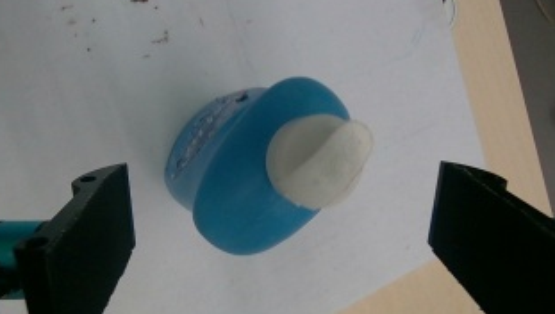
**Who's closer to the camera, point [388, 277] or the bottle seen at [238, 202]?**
the bottle seen at [238, 202]

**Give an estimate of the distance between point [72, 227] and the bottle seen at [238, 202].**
8.7cm

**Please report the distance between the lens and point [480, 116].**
43.0cm

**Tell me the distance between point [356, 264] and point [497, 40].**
28.6cm

